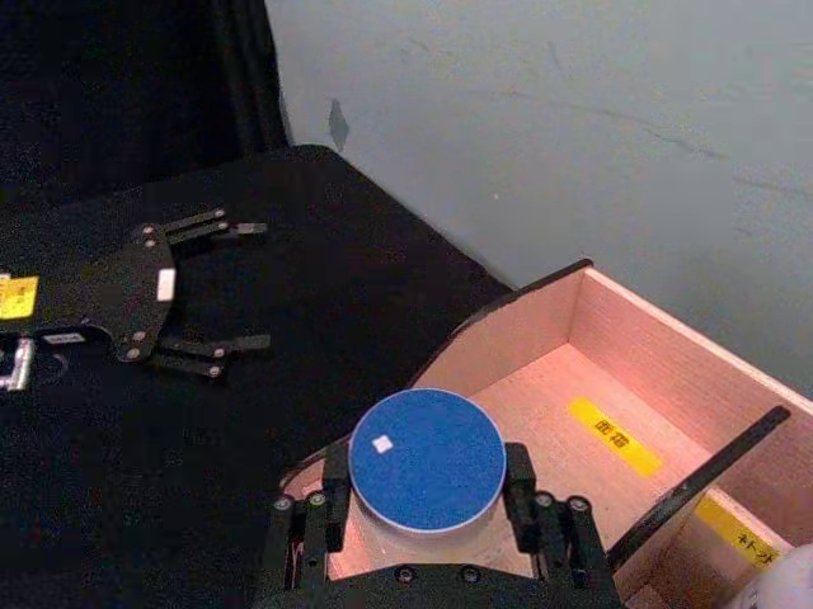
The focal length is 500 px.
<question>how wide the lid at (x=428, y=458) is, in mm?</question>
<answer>47 mm</answer>
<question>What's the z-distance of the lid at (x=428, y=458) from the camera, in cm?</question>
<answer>14.8 cm</answer>
